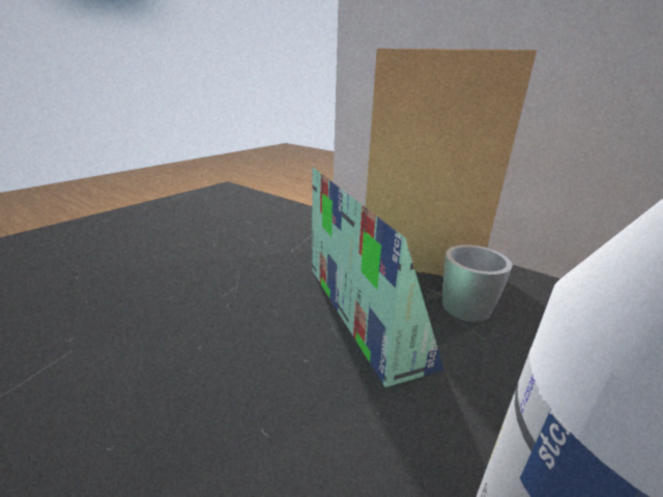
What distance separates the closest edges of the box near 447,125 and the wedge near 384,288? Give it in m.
0.009
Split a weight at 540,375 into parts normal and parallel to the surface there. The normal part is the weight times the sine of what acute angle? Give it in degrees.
1
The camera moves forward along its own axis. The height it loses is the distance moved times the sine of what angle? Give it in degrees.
27
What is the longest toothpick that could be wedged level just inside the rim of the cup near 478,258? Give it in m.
0.042
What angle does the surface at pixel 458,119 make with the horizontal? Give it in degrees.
90
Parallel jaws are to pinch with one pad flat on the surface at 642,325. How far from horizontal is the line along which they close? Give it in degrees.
25
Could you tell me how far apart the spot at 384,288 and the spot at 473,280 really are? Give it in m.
0.097
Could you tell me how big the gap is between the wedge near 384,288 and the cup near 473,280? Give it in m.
0.043
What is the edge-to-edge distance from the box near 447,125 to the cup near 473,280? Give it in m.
0.024
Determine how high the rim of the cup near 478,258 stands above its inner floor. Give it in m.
0.042
